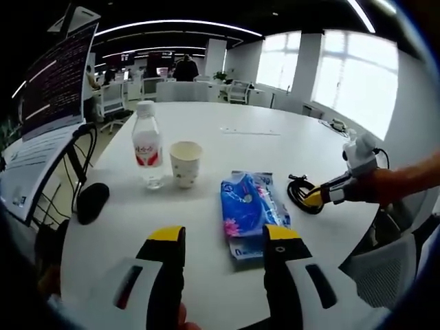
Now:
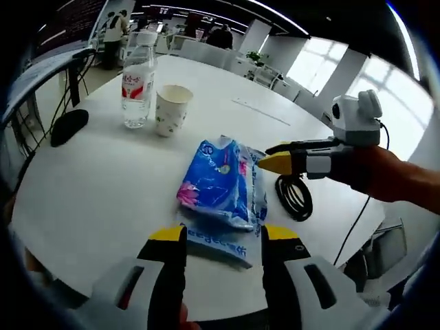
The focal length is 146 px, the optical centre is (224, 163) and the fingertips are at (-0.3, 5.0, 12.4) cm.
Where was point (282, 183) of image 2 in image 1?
[293, 190]
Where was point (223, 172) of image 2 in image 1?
[248, 201]
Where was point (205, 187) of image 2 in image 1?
[241, 217]
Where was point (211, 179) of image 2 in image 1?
[241, 209]
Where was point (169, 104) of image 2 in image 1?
[187, 163]
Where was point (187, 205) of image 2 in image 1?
[234, 236]
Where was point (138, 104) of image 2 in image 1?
[156, 168]
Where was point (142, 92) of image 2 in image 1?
[158, 157]
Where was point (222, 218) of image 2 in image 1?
[263, 234]
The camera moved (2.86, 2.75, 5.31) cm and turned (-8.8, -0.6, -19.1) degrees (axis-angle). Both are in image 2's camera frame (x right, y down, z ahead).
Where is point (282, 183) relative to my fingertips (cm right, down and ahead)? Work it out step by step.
Match in image 1: (293, 190)
Lens distortion: small
Without the rotation = (293, 190) rotated by (8.8, 0.6, 19.1) degrees = (284, 188)
Parallax in y = 188 - 183 = 5 px, too small to triangulate
Estimated depth: about 27.4 cm
Right of the camera: about 11.8 cm
Down from the camera: about 4.1 cm
From the fingertips = (right, down, depth) - fingertips = (11.8, 4.1, 27.4) - (-0.3, 5.0, 12.4) = (12.1, -0.9, 15.0) cm
Would the fingertips close on that exact spot? no
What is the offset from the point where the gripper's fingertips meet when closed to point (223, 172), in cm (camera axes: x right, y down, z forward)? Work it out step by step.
Match in image 1: (248, 201)
Lens distortion: small
Without the rotation = (248, 201) rotated by (8.8, 0.6, 19.1) degrees = (239, 184)
Parallax in x = 239 - 223 = 16 px
Pixels from centre = 239 - 224 = 15 px
Depth = (focal length * move right - pixels from centre * move ahead) / parallax = (146 * 2.86 - 15 * 5.31) / 16 = (417.56 - 79.65) / 16 = 337.91 / 16 = 21.1 cm
Right of the camera = (x - centre x) * depth / focal length = (223 - 224) * 21.1 / 146 = -0.1 cm
Down from the camera = (y - centre y) * depth / focal length = (172 - 163) * 21.1 / 146 = 1.3 cm
From the fingertips = (right, down, depth) - fingertips = (-0.1, 1.3, 21.1) - (-0.3, 5.0, 12.4) = (0.2, -3.7, 8.7) cm
Would the fingertips close on that exact spot? no
